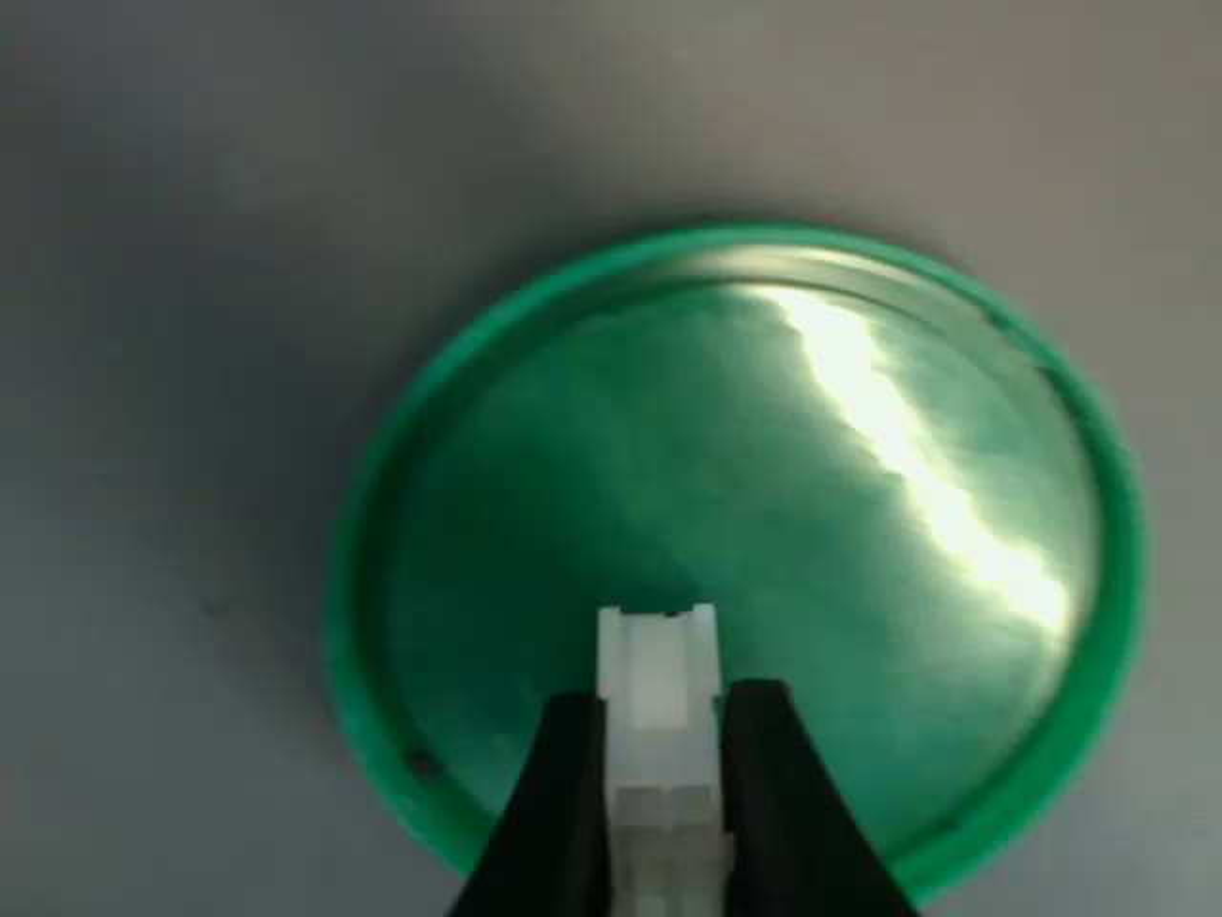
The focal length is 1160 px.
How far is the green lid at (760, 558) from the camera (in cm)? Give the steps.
Physical size ≈ 8.8 cm
Edges: (338, 534), (1141, 581)
Size in pixels = √((1141 - 338)² + (581 - 534)²) = 804 px
Distance = focal length × physical size / size in pixels = 1160 × 8.8 / 804 = 12.7 cm
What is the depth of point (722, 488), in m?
0.125
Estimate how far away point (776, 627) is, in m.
0.131
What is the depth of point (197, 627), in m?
0.126
